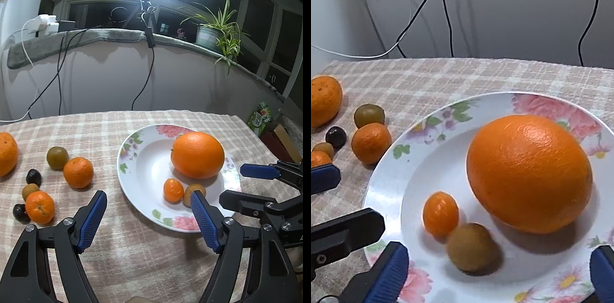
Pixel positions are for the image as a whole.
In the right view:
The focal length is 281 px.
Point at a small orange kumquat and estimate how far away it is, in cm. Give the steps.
Pixel: (441, 214)
Edge pixels: (426, 231), (454, 198)
Span in pixels = √((454 − 426)² + (231 − 198)²) = 43 px
Real span ≈ 2.8 cm
Distance from the camera = focal length × real span / span in pixels = 281 × 2.8 / 43 = 18.3 cm
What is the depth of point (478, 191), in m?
0.16
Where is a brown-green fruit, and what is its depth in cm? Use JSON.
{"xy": [472, 248], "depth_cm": 15.0}
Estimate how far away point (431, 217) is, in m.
0.17
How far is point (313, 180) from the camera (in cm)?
16.6
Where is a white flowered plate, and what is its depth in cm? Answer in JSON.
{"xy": [413, 178], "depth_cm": 20.6}
